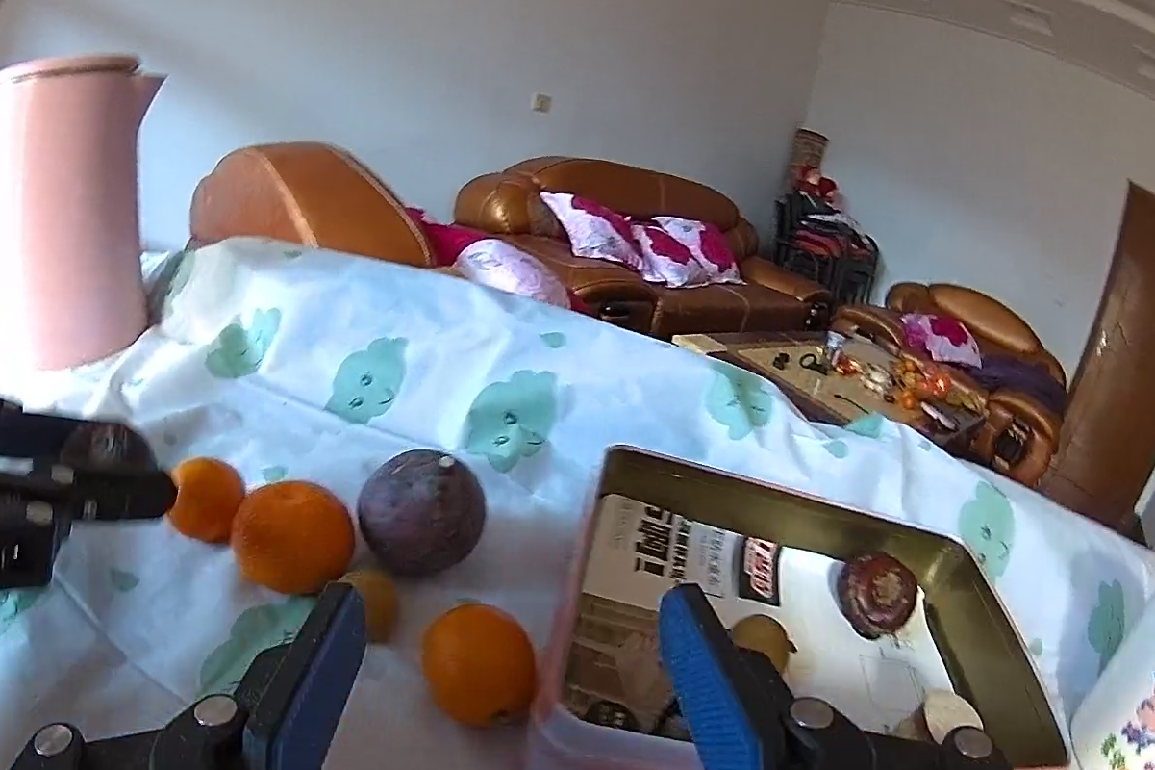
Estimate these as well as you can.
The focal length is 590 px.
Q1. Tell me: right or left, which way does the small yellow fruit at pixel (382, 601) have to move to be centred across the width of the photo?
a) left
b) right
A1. b

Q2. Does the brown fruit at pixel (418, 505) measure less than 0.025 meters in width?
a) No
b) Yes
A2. a

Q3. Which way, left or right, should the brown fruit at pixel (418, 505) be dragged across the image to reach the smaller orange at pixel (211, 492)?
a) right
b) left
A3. b

